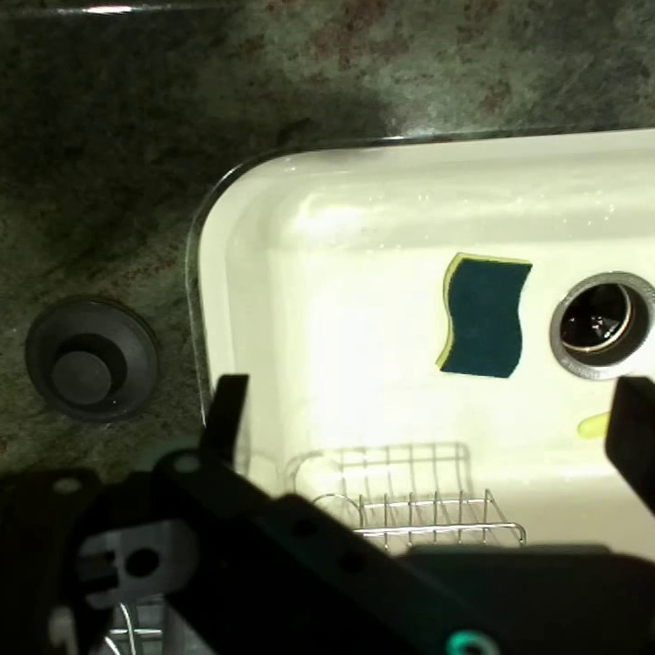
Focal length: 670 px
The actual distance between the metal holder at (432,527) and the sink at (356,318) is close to 0.231 m.
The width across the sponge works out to 0.071 m.
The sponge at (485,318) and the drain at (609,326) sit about 0.130 m from each other.
